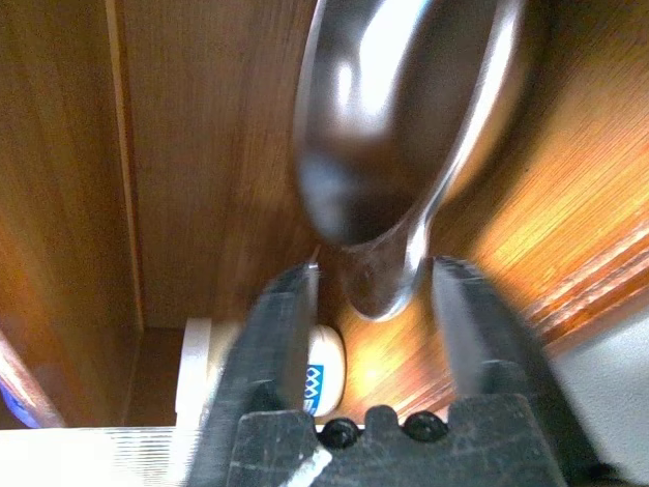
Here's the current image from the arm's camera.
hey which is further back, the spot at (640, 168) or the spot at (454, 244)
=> The spot at (454, 244)
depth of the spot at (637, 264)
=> About 0.086m
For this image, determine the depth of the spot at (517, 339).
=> About 0.085m
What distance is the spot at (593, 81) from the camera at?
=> About 0.094m
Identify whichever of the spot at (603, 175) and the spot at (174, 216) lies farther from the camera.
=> The spot at (174, 216)
